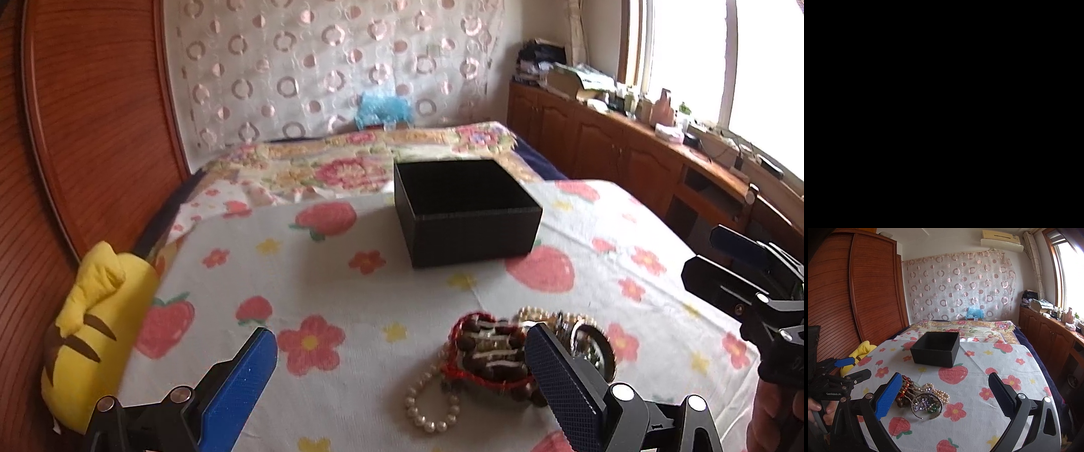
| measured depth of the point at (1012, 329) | 111.9 centimetres |
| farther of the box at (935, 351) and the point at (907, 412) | the box at (935, 351) |
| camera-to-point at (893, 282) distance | 110.4 centimetres |
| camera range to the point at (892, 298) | 114.2 centimetres |
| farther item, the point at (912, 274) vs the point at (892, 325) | the point at (912, 274) |
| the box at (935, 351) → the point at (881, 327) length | 102.8 centimetres |
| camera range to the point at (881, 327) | 101.9 centimetres |
